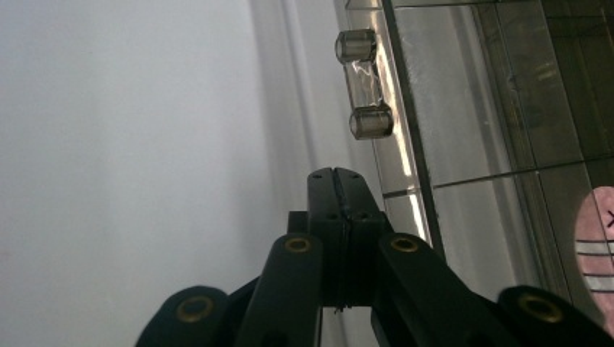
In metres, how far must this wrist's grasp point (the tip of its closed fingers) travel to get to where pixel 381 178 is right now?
0.033

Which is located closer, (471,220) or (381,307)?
(381,307)

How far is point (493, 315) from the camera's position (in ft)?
0.166

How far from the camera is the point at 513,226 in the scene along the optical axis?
15.7 centimetres

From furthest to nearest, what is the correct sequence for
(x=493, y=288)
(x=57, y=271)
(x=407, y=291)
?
(x=493, y=288)
(x=57, y=271)
(x=407, y=291)

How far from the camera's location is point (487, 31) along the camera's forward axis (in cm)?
16.4

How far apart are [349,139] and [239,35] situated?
0.220 ft

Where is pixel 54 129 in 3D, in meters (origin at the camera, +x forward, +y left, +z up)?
(0.115, 0.093, 0.016)

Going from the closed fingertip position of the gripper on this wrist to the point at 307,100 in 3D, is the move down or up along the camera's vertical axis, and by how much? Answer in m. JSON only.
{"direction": "up", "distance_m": 0.039}

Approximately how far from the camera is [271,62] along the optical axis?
14.0 centimetres

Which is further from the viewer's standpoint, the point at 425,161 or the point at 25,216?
the point at 425,161

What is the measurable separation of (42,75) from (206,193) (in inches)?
2.91

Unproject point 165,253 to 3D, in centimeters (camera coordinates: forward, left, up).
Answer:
(11.7, 5.2, -3.0)

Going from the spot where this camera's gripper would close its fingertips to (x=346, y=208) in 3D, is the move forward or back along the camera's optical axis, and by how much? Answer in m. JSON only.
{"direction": "back", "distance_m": 0.030}

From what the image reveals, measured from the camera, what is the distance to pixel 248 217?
0.415 ft

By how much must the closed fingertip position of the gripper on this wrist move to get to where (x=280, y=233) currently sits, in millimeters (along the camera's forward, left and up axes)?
(16, 19, -18)

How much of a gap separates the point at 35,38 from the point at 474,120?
0.195 meters

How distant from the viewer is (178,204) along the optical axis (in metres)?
0.121

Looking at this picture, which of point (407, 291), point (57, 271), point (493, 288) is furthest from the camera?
point (493, 288)

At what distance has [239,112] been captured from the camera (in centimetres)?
13.3

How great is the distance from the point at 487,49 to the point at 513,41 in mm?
15

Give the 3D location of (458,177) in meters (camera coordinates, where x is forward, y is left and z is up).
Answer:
(0.154, -0.075, -0.002)

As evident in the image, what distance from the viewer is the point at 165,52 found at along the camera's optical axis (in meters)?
0.129

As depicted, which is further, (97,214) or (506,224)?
(506,224)

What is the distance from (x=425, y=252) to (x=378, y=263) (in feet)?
0.035

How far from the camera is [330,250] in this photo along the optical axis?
77mm
